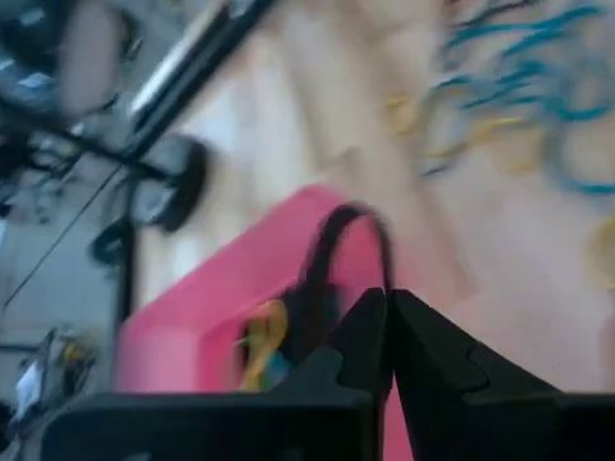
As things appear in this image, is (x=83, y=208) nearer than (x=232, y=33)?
No

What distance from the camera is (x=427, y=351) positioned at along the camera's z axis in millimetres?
70

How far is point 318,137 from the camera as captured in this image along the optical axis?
366 millimetres

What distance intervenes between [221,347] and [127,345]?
79 millimetres

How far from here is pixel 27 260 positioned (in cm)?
418.4

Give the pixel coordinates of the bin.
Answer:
(221, 334)

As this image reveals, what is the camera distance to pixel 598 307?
0.177 meters

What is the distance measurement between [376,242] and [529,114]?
123 millimetres

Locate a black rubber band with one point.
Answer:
(341, 243)

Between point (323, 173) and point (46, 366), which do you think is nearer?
point (323, 173)

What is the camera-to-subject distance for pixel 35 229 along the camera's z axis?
14.215 feet

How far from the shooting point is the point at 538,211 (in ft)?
0.687

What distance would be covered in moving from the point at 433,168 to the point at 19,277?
4822 mm

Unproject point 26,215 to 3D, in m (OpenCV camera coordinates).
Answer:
(-2.969, -0.155, 4.714)

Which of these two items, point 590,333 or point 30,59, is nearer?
point 590,333

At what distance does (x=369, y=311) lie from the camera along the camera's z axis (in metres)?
0.089

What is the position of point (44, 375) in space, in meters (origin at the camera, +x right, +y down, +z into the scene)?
(-1.711, 0.954, 2.877)

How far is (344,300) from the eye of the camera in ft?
0.928

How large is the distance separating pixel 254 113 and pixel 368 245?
24.2cm
